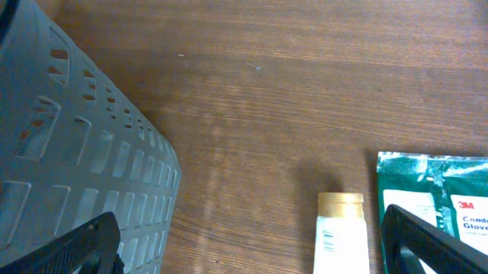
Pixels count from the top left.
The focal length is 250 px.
Q1. Looking at the gripper, is the grey slotted basket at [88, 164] off to its left or its right?
A1. left

Q2. Is the green packet within a radius of 0.15 m around the gripper fingertips? True or false?
A2. false

